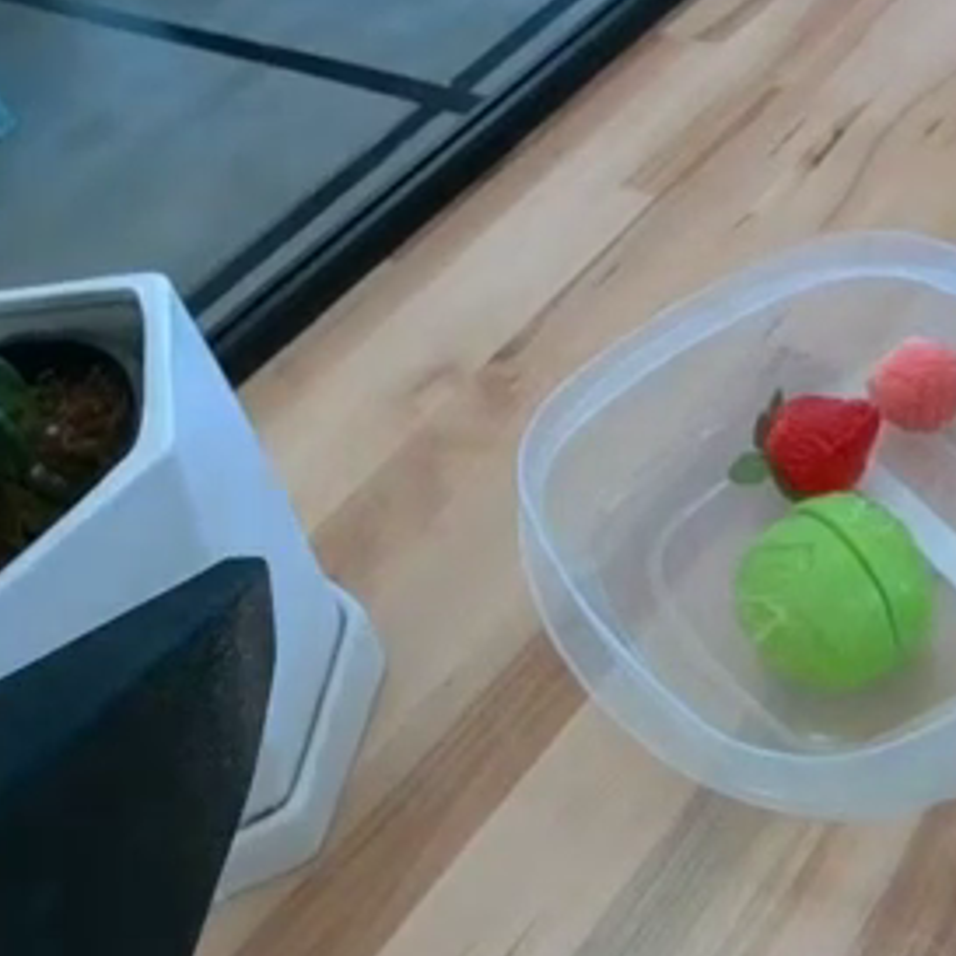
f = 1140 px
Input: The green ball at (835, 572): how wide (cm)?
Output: roughly 4.8 centimeters
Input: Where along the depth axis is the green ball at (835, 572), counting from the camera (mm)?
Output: The depth is 292 millimeters.
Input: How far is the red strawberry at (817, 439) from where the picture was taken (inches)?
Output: Somewhere near 13.5 inches.
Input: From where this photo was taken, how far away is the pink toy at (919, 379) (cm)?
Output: It's about 36.0 centimeters away.
